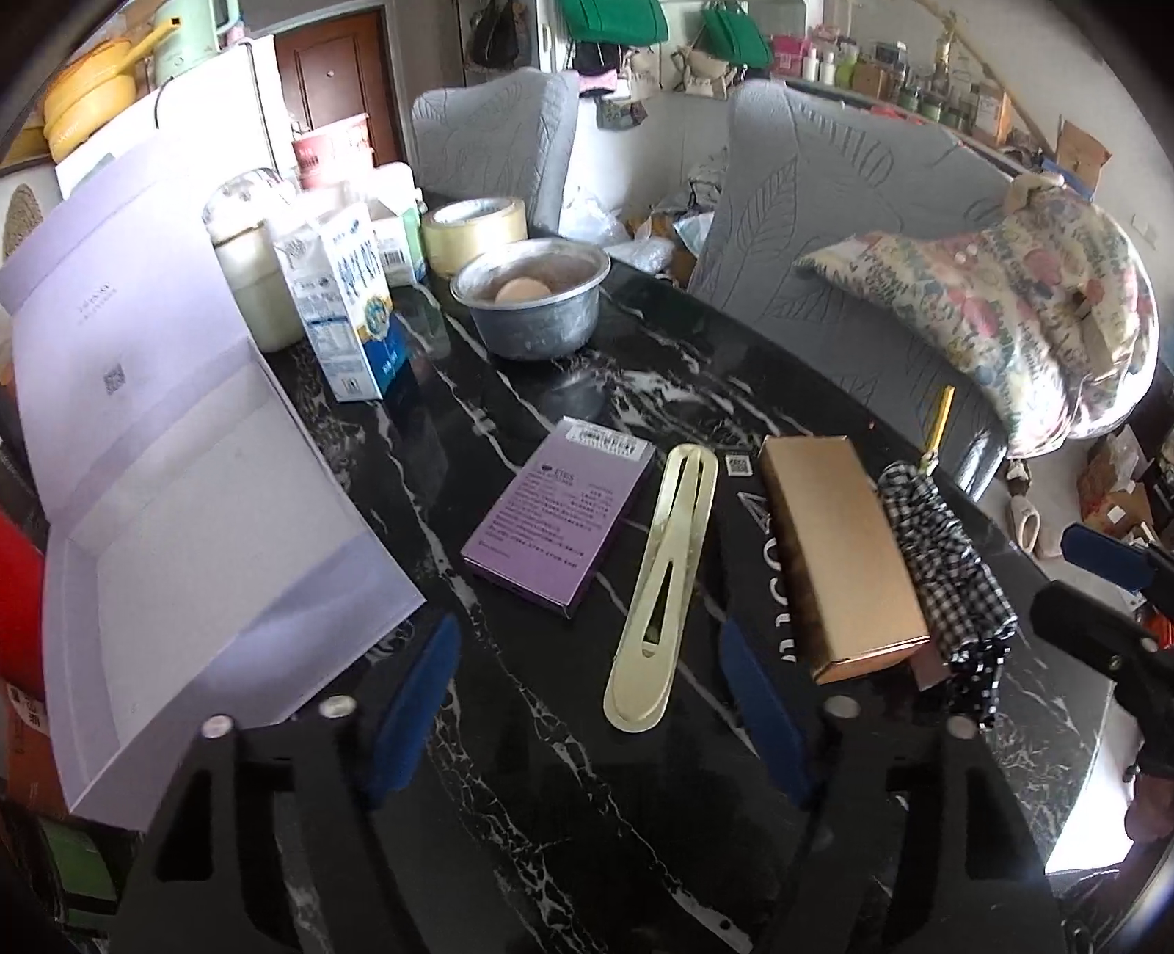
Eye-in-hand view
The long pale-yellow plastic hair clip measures 21 mm across.
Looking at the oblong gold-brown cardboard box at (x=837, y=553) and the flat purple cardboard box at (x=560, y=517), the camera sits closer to the oblong gold-brown cardboard box.
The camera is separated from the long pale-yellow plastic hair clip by 161 mm.
